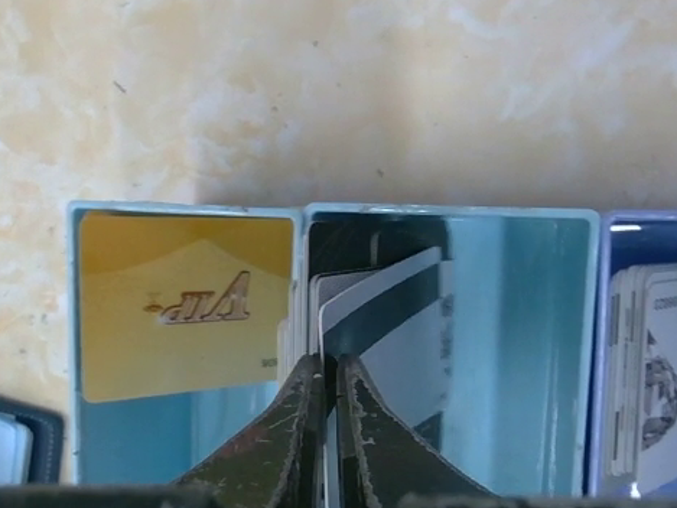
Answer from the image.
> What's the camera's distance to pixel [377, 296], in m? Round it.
The depth is 0.17 meters.
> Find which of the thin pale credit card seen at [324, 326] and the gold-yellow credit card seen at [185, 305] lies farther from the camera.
The gold-yellow credit card, it's more distant.
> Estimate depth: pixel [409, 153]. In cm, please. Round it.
Maybe 23 centimeters.
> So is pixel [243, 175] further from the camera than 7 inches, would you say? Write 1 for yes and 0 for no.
1
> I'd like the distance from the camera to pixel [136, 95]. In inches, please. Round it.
The camera is 10 inches from pixel [136, 95].
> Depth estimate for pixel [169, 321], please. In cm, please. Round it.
About 19 centimeters from the camera.
